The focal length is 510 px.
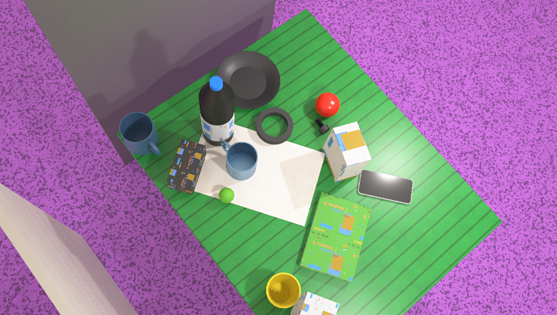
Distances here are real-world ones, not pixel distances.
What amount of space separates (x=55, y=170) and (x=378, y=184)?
1.31 meters

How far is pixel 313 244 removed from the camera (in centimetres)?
135.6

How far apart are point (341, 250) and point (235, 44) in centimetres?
88.0

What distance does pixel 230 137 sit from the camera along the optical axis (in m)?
1.43

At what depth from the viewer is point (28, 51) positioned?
85.70 inches

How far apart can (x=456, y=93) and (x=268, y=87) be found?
45.73 inches

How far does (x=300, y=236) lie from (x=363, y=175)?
0.25 metres

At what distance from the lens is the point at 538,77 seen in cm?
238.1

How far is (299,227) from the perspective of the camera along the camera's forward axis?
1392mm

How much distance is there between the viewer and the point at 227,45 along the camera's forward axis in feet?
5.95

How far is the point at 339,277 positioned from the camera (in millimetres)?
1335

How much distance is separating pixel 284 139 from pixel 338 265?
0.38 m

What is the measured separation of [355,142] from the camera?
1.32 meters

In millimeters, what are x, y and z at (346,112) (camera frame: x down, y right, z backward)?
(-135, 204, -1518)

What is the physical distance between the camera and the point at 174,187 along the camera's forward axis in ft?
4.49

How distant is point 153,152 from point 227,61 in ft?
1.15

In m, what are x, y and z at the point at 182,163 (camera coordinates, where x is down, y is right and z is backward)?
(0.015, -0.253, -1.337)

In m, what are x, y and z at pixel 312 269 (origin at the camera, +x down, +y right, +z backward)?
(0.297, 0.089, -1.351)
